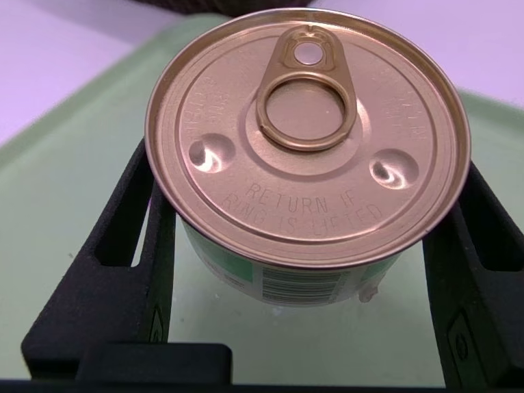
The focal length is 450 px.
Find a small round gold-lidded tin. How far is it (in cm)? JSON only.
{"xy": [308, 142], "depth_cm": 9.2}
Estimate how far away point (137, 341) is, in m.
0.067
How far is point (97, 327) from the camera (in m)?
0.072
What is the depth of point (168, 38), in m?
0.323
